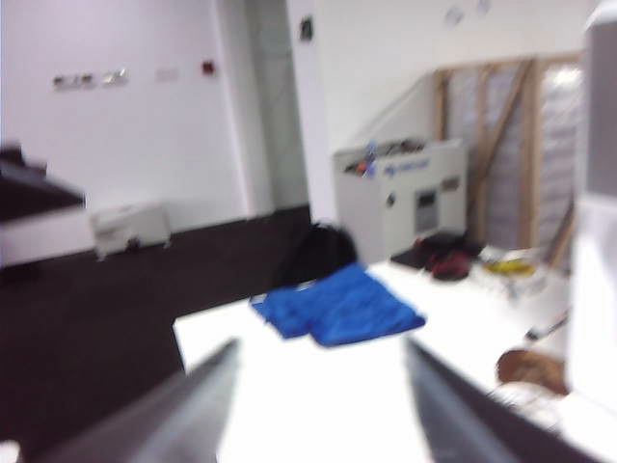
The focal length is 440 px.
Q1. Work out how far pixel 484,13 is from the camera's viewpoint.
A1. 106.3 in

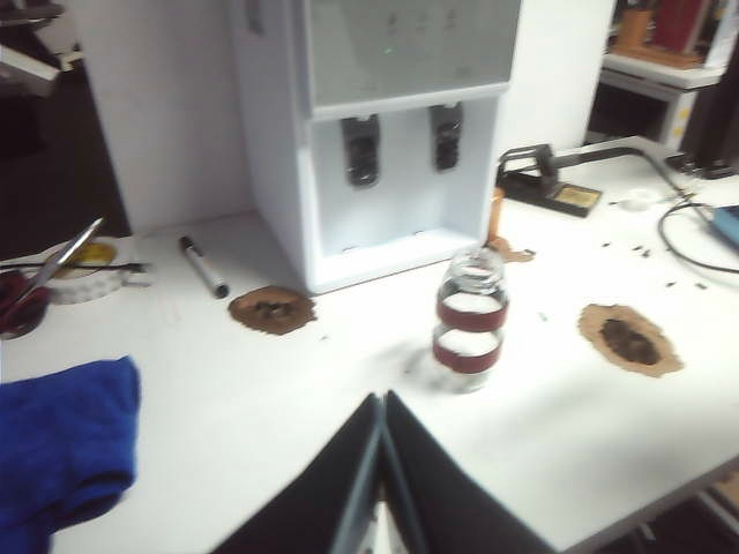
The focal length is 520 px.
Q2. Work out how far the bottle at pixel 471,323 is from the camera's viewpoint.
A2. 18.1 in

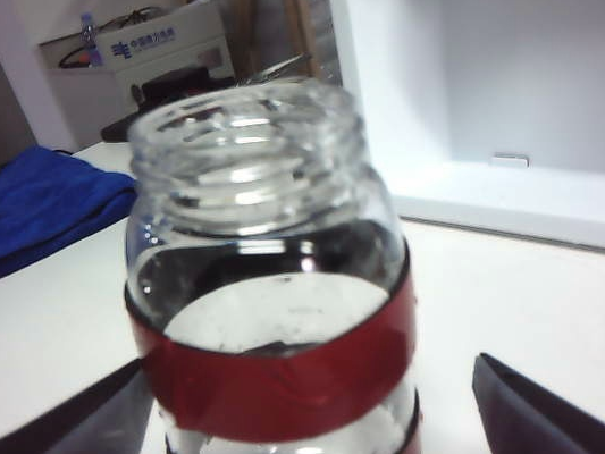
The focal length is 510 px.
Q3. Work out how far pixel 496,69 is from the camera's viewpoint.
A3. 11.6 in

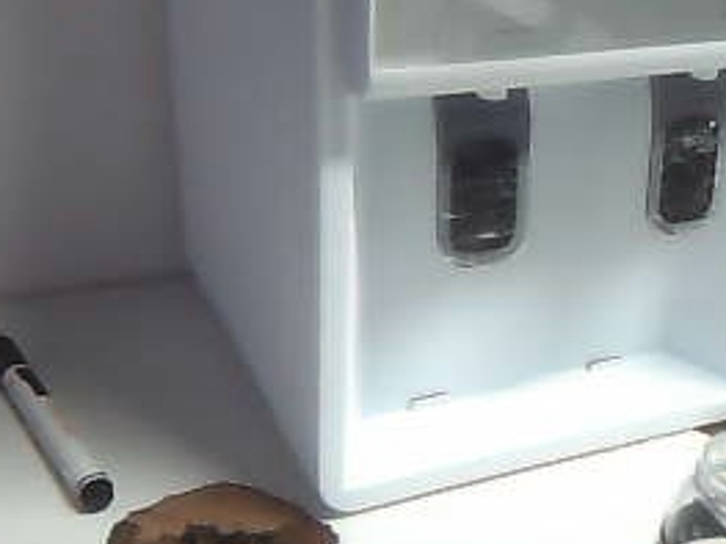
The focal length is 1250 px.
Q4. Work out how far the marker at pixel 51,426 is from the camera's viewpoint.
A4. 26.3 in

